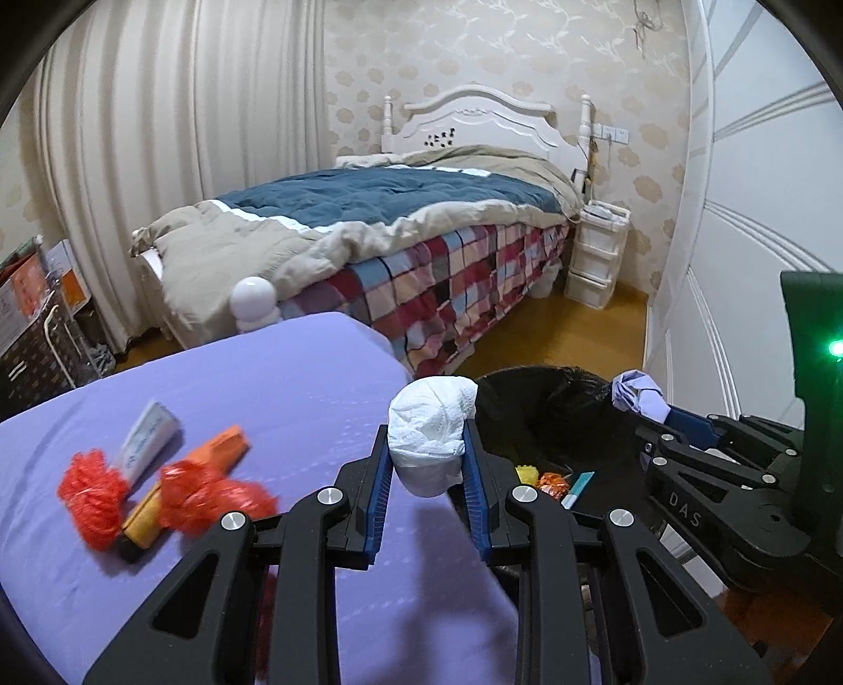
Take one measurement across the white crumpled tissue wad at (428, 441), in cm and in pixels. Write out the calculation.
Actual size ~ 4.7 cm
Edge pixels: (423, 497), (435, 376)
Size in pixels = sqrt((435 - 423)**2 + (497 - 376)**2) = 122 px
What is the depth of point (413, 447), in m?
0.106
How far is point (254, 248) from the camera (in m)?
0.443
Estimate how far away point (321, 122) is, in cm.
187.0
